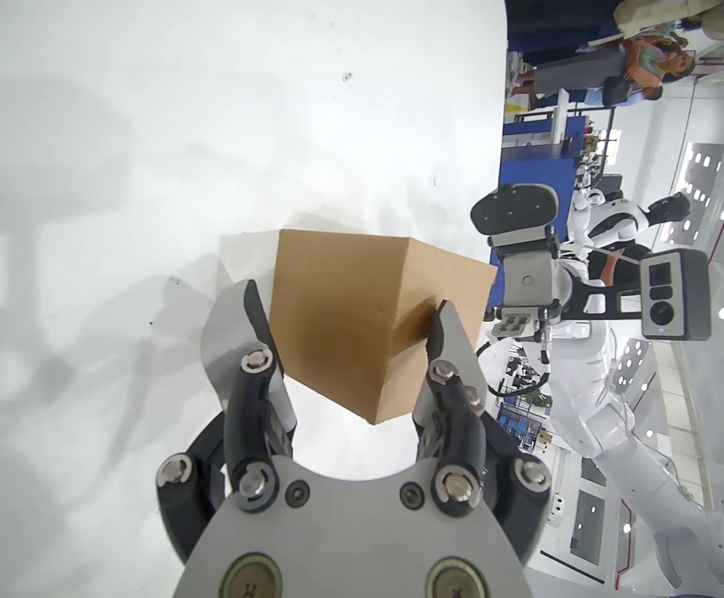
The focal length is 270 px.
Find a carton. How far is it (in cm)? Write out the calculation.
Pixel: (340, 328)
Edges: (344, 406), (392, 237)
Size in the image = √((392 − 344)² + (406 − 237)²) = 176 px
Physical size ≈ 8.1 cm
Distance from the camera = focal length × physical size / size in the image = 270 × 8.1 / 176 = 12.4 cm
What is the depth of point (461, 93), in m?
0.302
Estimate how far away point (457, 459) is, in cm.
6.4
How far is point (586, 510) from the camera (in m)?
5.143
